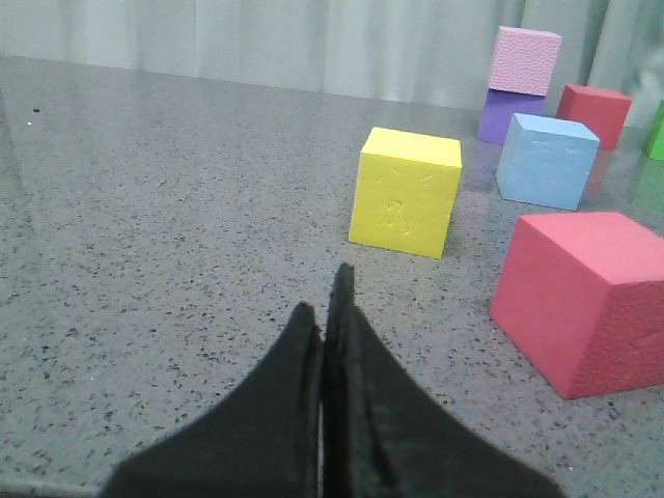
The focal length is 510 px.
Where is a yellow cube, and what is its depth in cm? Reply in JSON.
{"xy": [406, 191], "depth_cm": 30.6}
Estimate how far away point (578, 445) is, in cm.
19.8
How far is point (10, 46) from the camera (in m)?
0.724
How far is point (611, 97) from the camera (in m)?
0.587
